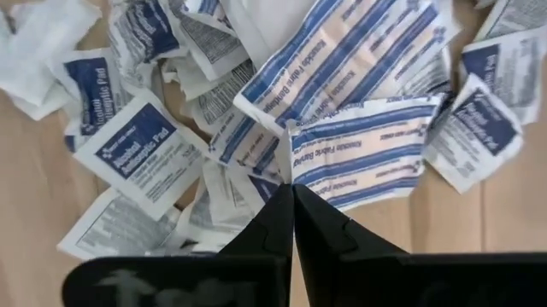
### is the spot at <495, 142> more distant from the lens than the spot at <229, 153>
yes

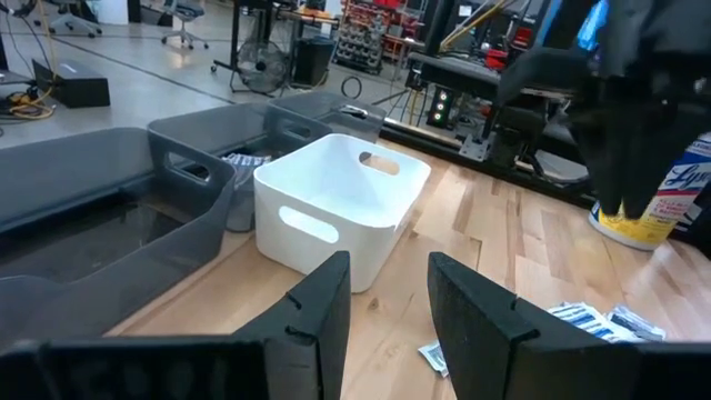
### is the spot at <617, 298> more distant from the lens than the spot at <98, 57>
no

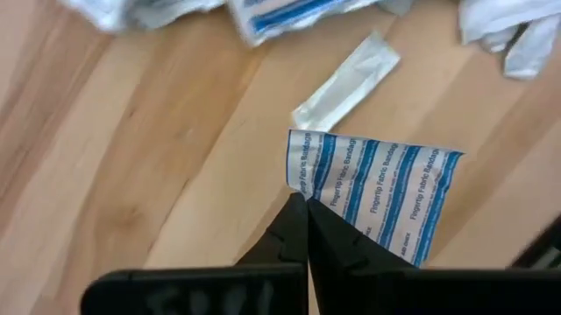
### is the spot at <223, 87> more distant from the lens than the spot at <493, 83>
no

